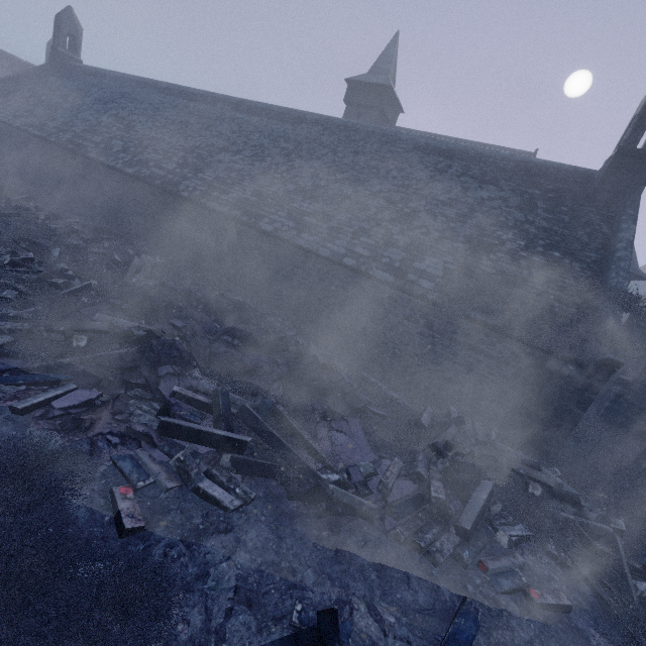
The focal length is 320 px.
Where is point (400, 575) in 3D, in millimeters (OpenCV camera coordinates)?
(1017, 3330, 4254)

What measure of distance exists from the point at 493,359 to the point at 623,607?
17.9 feet

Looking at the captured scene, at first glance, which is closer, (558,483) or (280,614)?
(280,614)

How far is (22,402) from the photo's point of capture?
4668 mm

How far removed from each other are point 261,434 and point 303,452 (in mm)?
808

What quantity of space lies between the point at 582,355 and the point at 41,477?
10.8m

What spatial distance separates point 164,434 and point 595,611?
7004 mm

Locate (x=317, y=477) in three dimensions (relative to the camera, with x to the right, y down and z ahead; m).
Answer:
(-0.09, 2.49, 5.18)

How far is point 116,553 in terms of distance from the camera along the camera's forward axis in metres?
3.48

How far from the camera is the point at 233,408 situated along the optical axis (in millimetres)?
5910

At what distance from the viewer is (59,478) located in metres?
3.85

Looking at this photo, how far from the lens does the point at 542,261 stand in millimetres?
10094

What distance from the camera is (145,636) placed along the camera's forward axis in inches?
108

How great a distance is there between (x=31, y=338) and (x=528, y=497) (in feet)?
31.8

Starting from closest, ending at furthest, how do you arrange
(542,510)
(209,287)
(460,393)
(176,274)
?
(542,510)
(460,393)
(176,274)
(209,287)

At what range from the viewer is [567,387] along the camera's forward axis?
8086 mm

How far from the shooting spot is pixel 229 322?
9.14m

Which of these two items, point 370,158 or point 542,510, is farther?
point 370,158

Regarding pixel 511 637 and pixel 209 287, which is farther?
pixel 209 287

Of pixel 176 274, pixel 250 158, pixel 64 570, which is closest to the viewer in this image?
pixel 64 570

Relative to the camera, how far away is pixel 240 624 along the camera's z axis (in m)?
3.23

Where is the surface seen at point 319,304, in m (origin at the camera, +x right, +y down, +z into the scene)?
(-0.13, -0.67, 11.67)

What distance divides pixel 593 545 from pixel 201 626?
6406 millimetres
